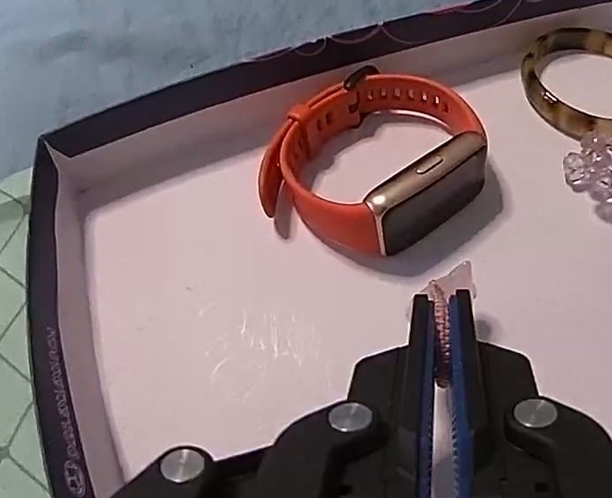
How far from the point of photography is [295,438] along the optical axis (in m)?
0.080

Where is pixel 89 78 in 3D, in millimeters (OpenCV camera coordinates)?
(-153, -107, 336)

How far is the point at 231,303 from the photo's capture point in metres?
0.163

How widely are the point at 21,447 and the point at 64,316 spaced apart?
47 mm

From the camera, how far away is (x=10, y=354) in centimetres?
16.5

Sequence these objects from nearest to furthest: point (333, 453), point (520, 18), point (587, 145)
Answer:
point (333, 453) → point (587, 145) → point (520, 18)

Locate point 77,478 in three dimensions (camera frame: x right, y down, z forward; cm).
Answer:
(-5.9, 5.7, 11.8)

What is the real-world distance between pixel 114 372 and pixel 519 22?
0.639 feet

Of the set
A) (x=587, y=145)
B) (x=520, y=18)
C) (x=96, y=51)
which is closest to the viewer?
(x=587, y=145)

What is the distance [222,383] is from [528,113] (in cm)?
14.4

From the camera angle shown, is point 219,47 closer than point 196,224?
No

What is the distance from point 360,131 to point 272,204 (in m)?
0.047

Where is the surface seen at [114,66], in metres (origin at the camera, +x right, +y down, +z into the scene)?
(-0.136, -0.117, 0.340)

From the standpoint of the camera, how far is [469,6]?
0.591 ft

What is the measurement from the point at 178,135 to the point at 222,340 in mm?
74

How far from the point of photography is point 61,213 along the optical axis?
0.175 m

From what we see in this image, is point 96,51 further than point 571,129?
Yes

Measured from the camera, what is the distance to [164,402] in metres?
0.150

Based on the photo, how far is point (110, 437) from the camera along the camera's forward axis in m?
0.145

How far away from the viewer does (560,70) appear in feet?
0.642

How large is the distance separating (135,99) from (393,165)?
92 mm

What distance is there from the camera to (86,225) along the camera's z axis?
0.614ft

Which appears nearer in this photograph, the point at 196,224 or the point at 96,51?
the point at 196,224
